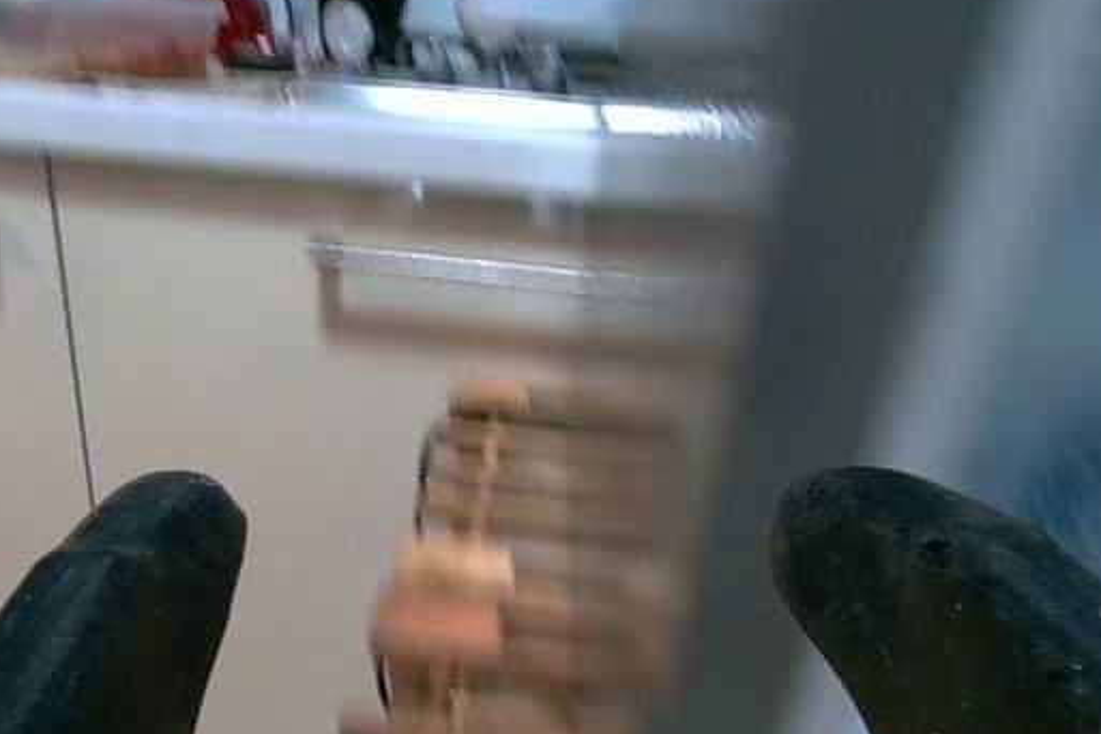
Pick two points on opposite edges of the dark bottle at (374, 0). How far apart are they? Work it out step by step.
Physical size ~ 9.7 cm
Edges: (318, 0), (406, 0)
Apparent size = 406 - 318 = 88 px
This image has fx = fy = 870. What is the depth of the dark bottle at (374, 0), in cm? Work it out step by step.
Distance = focal length * physical size / apparent size = 870 * 9.7 / 88 = 95.9 cm
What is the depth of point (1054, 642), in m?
0.06
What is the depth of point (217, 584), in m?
0.10
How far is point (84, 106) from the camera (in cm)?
57.9
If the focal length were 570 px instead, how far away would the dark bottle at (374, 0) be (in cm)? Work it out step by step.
Distance = focal length * physical size / apparent size = 570 * 9.7 / 88 = 62.8 cm
